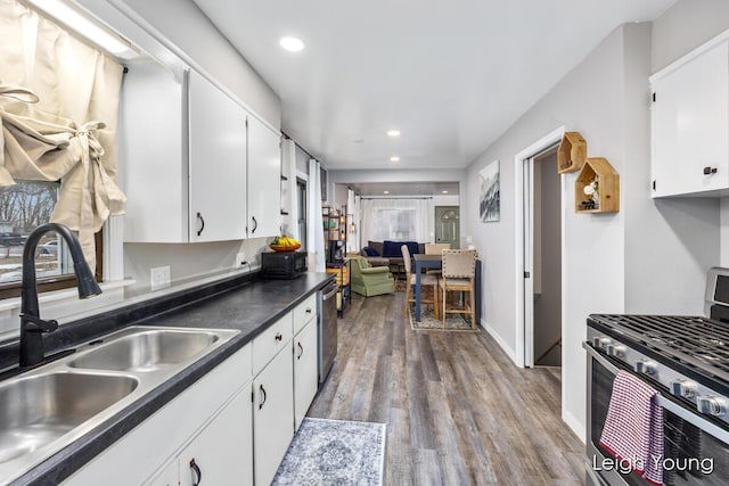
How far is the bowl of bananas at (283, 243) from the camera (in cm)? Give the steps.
Edge pixels: (269, 245), (301, 245)
Actual span ≈ 28.4 cm
Span in pixels = 301 − 269 = 32 px
Focal length ≈ 340 px
Depth = focal length × actual span ÷ span in pixels = 340 × 28.4 ÷ 32 = 301.8 cm
